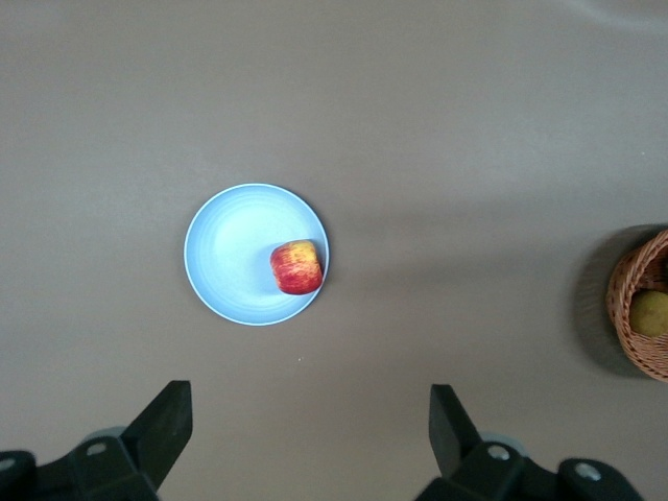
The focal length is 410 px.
How would the gripper need to translate, in its own coordinates, for its tips to touch the apple at (295, 266)? No need to be exact. -> The apple at (295, 266) is 43 mm left, 17 mm up and 350 mm forward.
How far do you have to raise or lower the gripper, in its own frame, to point straight at the blue plate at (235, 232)? No need to be exact. -> The blue plate is 58 mm up.
if the hand moves 800 mm straight ahead, does it still fall short of the blue plate -> nope
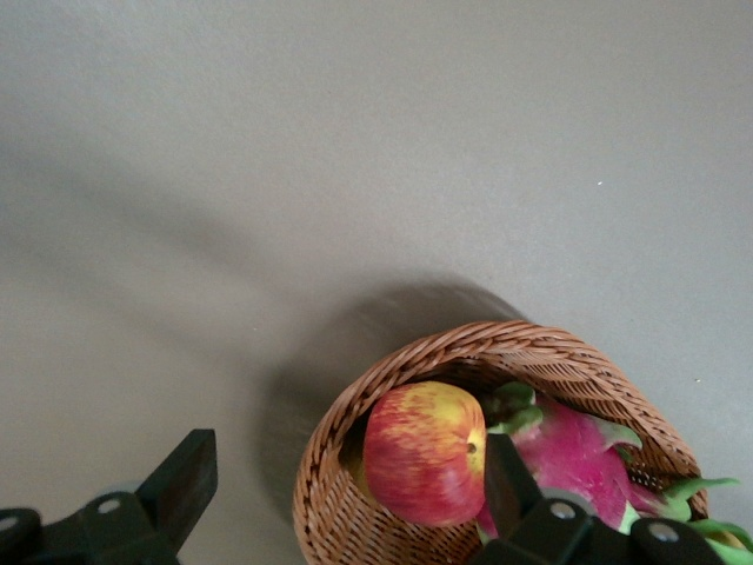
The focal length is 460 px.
if the hand moves 110 mm straight ahead, does it still fall short of the apple -> nope
